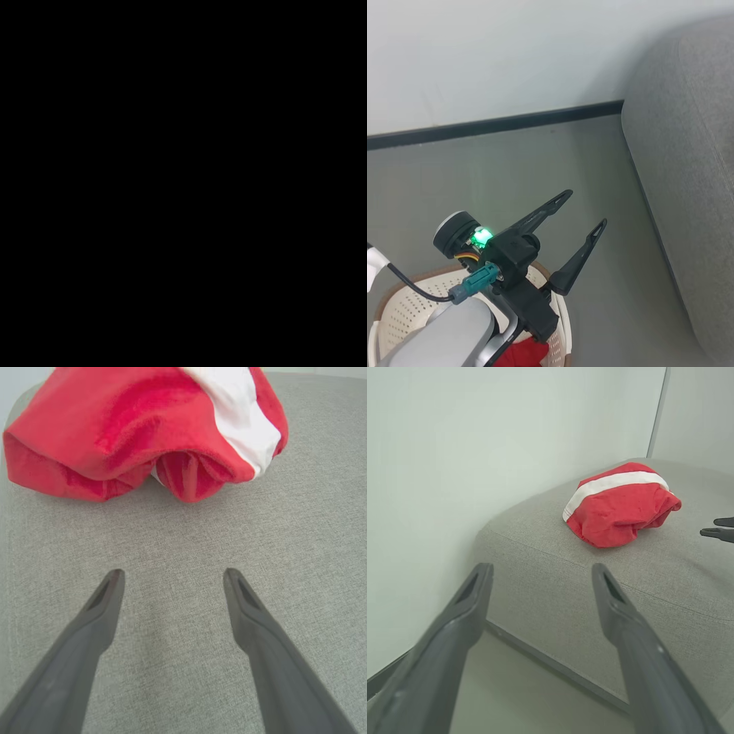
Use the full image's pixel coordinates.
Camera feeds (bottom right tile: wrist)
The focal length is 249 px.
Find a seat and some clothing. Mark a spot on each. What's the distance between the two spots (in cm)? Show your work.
Seat: at (671, 581), depth: about 36.9 cm
Clothing: at (620, 504), depth: about 39.7 cm
Gap in the image plane: about 13.8 cm
Depth gap = 39.7 - 36.9 = 2.8 cm
Total distance = sqrt(gap in the image plane^2 + depth gap^2) = sqrt(13.8^2 + 2.8^2) = 14.1 cm
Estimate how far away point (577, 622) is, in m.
0.42
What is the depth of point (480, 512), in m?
0.59
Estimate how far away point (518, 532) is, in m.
0.49
